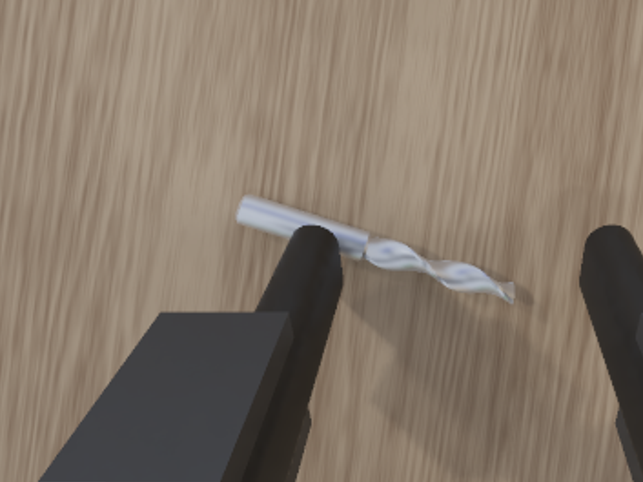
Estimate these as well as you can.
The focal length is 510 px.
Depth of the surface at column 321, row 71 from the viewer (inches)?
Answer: 5.0
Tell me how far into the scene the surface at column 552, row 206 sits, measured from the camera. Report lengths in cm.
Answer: 12.2
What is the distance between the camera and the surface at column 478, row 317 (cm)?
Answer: 12.8
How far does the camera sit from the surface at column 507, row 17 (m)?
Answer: 0.118
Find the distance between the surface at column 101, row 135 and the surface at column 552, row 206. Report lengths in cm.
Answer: 11.1
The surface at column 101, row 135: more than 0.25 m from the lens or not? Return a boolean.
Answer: false
